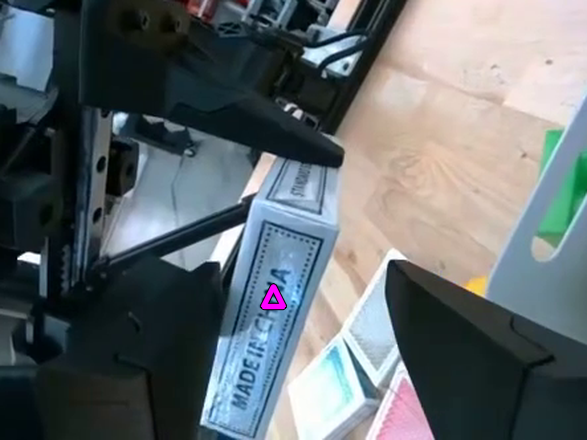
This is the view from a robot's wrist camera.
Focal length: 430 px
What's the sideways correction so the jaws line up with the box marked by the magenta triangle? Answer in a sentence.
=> The side offset from the fingertips to the box marked by the magenta triangle works out to 0.008 m left.
